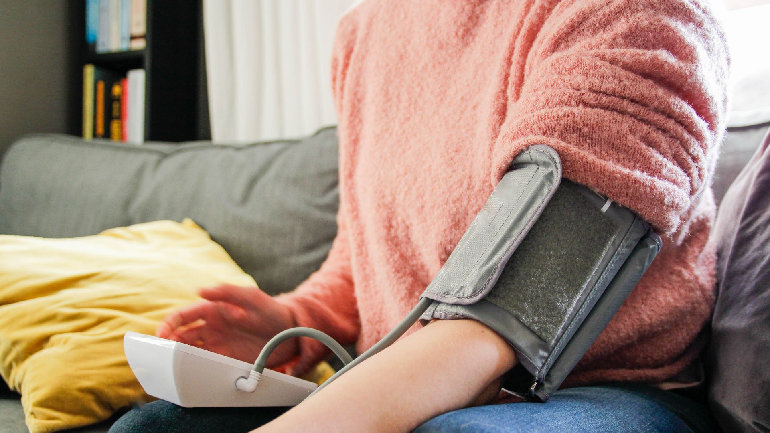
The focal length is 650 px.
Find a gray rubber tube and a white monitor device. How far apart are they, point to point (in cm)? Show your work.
Gray rubber tube: at (383, 340), depth ≈ 44.6 cm
White monitor device: at (205, 375), depth ≈ 47.6 cm
Offset across the image ≈ 13.4 cm
Depth offset = 47.6 - 44.6 = 3.0 cm
Distance = √(offset across the image² + depth offset²) = √(13.4² + 3.0²) = 13.7 cm
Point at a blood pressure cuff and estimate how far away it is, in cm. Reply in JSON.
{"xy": [543, 270], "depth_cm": 43.2}
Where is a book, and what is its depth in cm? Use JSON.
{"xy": [136, 106], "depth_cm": 151.1}
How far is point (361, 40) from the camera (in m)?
0.775
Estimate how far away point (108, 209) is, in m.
1.073
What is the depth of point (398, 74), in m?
0.712
